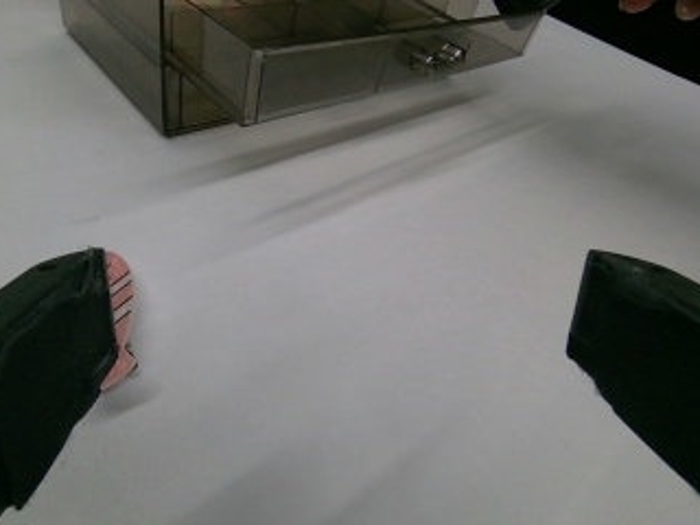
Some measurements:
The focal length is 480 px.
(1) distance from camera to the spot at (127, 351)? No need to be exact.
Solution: 135mm.
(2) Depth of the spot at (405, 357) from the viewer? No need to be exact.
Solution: 169mm.
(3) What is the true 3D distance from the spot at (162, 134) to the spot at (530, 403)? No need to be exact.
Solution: 199mm.
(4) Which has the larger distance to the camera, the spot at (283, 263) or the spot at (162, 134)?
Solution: The spot at (162, 134).
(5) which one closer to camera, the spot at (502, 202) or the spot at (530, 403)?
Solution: The spot at (530, 403).
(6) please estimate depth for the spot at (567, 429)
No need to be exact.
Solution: 167mm.
